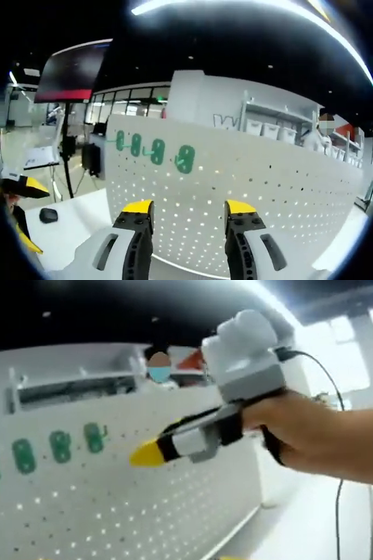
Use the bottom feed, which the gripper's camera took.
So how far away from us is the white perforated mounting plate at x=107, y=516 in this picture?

~0.300 meters

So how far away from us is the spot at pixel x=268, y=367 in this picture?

~0.191 meters

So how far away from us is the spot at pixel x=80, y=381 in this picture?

~2.328 meters

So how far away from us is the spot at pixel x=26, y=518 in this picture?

~0.214 meters

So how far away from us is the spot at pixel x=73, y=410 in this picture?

~0.293 meters

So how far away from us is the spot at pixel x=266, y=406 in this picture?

~0.194 meters

